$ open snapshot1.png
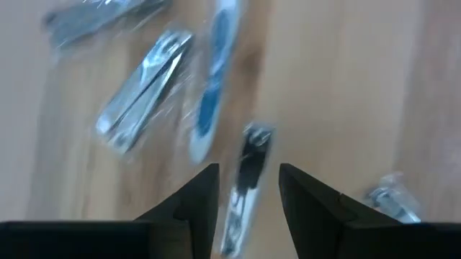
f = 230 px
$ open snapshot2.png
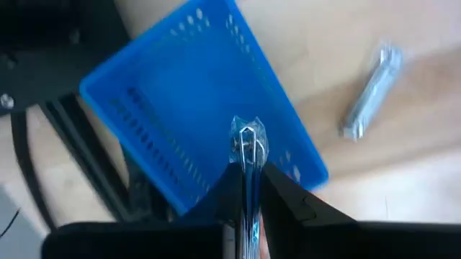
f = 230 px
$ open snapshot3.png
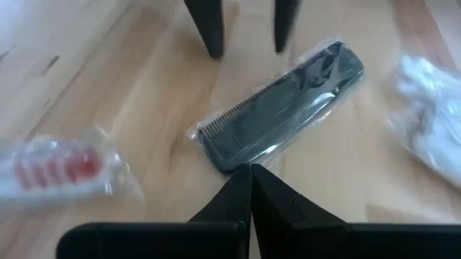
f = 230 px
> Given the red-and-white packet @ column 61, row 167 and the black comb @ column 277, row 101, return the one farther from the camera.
The black comb.
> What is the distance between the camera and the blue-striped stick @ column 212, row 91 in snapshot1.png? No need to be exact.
14 centimetres.
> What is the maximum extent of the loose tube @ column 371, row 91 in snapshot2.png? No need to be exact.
9 centimetres.
